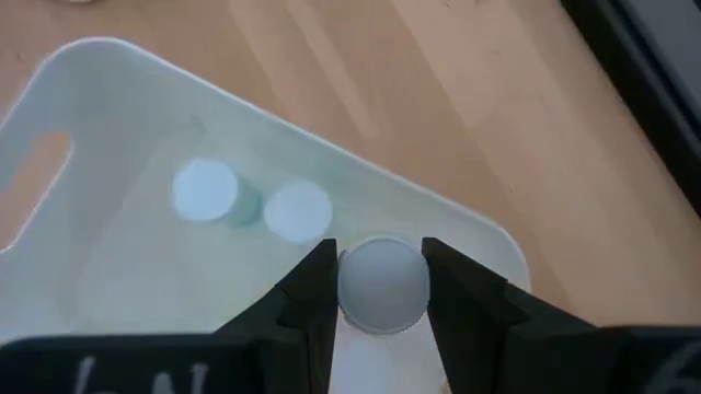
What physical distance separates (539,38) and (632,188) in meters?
0.111

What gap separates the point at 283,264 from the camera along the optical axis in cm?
20.1

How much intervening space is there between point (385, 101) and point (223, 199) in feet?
0.395

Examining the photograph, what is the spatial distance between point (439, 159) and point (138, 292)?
0.189 metres

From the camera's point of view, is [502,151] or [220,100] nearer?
[220,100]

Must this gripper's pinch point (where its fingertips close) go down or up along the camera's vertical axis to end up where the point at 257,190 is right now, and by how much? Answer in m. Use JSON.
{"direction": "up", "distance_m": 0.022}

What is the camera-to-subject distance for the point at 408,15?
0.226 meters

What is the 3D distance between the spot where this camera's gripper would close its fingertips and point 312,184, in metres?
0.050

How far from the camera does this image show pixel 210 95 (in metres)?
0.135

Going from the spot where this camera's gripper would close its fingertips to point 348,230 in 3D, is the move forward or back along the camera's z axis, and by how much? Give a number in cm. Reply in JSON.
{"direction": "forward", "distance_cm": 9.5}

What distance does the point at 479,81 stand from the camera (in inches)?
8.76

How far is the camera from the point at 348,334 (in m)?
0.197

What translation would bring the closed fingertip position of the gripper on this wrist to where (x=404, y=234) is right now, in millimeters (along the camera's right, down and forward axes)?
(22, 3, 97)

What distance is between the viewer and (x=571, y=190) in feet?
0.712

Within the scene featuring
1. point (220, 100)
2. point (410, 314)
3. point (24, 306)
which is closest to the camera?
point (410, 314)

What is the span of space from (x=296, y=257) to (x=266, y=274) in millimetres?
19

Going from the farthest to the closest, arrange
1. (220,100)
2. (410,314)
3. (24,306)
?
(24,306), (220,100), (410,314)

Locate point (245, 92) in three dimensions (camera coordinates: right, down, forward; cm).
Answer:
(-6.2, -6.4, 21.5)

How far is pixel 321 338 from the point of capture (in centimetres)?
7.6

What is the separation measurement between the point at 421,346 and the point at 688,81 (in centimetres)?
22.1

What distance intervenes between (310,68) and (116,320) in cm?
18.2

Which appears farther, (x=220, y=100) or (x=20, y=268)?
(x=20, y=268)

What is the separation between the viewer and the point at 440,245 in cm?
10.1

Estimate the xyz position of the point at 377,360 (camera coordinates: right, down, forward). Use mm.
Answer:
(16, 90, 196)

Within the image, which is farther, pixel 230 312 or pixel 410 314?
pixel 230 312

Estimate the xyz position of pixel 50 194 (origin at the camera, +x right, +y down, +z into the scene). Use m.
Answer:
(-0.171, -0.002, 0.202)

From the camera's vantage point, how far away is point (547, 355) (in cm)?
4.9
